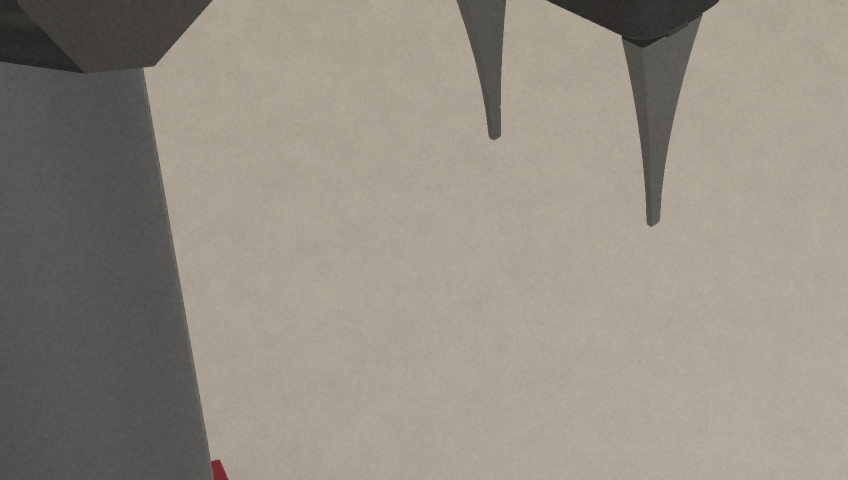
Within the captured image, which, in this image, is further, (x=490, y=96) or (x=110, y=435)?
(x=490, y=96)

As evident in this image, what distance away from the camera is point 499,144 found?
3.538 ft

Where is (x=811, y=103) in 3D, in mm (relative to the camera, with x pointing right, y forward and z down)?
(232, 1110, -82)

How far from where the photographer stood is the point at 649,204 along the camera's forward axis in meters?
0.776

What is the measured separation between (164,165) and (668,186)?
0.288 m

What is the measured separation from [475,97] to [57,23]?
0.903 metres

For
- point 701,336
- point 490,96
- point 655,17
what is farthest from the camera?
point 701,336

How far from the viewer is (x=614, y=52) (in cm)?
116.9

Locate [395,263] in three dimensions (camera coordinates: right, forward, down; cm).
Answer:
(-1.5, 98.0, 1.2)

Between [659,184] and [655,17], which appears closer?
[655,17]

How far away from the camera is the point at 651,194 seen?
77.2 cm

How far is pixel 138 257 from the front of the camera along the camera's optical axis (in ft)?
0.980

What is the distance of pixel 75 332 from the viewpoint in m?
0.291

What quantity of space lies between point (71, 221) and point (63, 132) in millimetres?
16

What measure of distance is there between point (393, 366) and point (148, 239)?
1.997 ft

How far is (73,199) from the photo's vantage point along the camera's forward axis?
0.915ft

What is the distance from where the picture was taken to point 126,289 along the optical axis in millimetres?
296

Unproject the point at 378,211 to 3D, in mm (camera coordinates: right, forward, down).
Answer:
(-25, 1022, -16)

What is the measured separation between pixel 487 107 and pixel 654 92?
118 millimetres

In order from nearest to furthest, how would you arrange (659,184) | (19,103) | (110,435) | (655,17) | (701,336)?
(19,103) < (110,435) < (655,17) < (659,184) < (701,336)

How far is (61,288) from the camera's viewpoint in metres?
0.285

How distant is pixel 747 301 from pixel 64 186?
0.704 m
